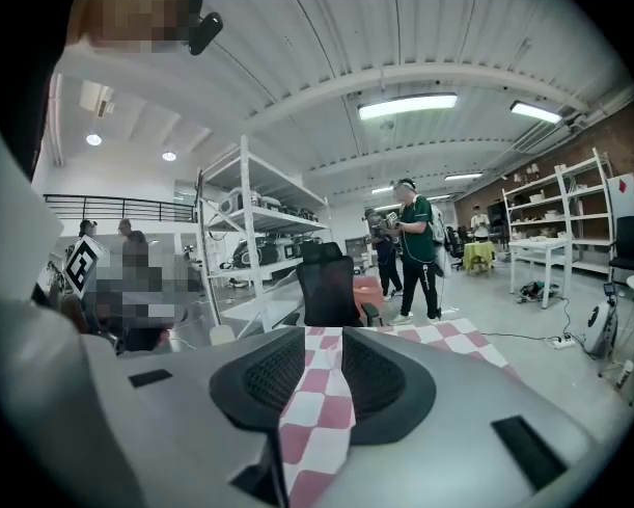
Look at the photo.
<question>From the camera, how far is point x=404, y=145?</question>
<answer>Approximately 2.57 metres.</answer>
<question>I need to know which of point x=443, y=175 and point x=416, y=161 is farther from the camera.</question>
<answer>Point x=443, y=175.</answer>
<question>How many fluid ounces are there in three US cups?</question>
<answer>Three US cups is 24 US fluid ounces.</answer>
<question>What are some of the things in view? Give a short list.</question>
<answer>Office chair, shelving racks, people, ceiling lights, white table</answer>
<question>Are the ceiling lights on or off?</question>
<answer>On</answer>
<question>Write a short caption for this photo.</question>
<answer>Fisheye view of a busy indoor workspace</answer>
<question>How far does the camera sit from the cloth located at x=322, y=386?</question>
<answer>Approximately 0.33 metres.</answer>
